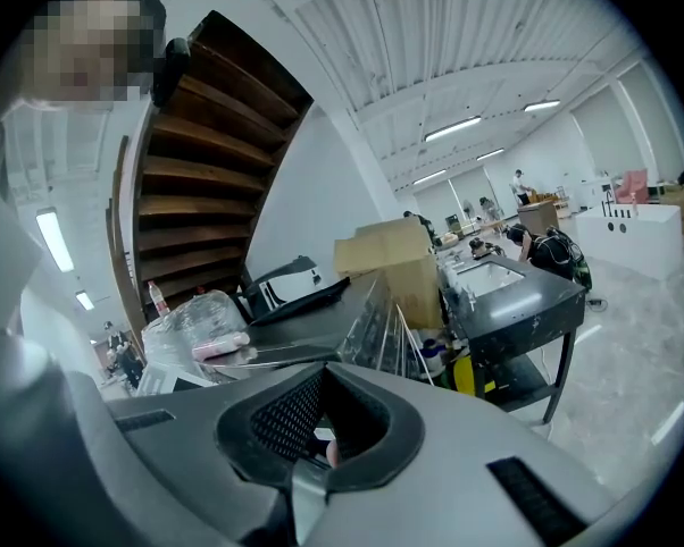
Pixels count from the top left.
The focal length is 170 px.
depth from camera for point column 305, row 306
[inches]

~20.1 inches

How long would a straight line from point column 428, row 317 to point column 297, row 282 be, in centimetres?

~94.8 centimetres

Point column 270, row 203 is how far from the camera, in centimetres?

~166.1 centimetres

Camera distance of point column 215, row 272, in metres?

~1.663 metres

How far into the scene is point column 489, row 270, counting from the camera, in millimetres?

~929 millimetres

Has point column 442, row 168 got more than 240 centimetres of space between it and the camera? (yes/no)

Yes

